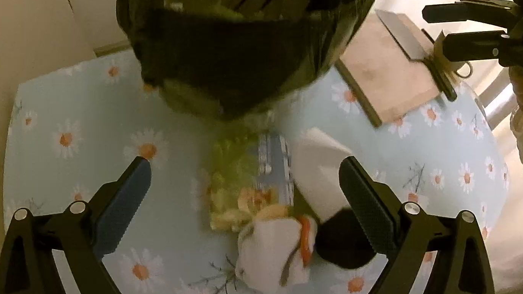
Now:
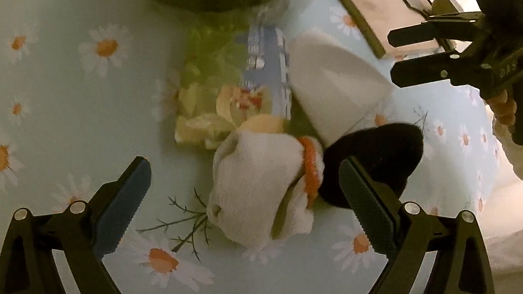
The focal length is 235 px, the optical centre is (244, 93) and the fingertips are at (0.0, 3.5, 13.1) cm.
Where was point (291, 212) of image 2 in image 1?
[292, 270]
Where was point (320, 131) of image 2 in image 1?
[316, 211]
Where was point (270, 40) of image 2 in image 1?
[276, 148]
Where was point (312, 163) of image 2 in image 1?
[305, 240]
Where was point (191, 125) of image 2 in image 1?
[221, 217]
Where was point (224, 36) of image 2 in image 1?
[240, 149]
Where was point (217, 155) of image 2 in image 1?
[240, 236]
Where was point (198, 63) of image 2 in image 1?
[222, 172]
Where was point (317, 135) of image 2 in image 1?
[313, 215]
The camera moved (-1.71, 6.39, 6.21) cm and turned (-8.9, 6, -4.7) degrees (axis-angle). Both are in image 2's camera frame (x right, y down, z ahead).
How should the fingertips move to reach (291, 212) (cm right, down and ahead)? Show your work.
Match in image 1: (292, 270)
Lens distortion: too large to triangulate
Estimated depth ≈ 13.4 cm
Right of the camera ≈ 3.1 cm
Down from the camera ≈ 7.6 cm
Offset = (right, down, depth) - fingertips = (3.1, 7.6, 13.4) - (0.0, 3.5, 13.1) = (3.1, 4.1, 0.3) cm
Would the fingertips close on that exact spot? no
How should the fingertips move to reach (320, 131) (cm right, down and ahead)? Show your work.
Match in image 1: (316, 211)
Lens distortion: too large to triangulate
Estimated depth ≈ 17.3 cm
Right of the camera ≈ 5.9 cm
Down from the camera ≈ 2.9 cm
Offset = (right, down, depth) - fingertips = (5.9, 2.9, 17.3) - (0.0, 3.5, 13.1) = (5.9, -0.6, 4.2) cm
Would the fingertips close on that exact spot? no
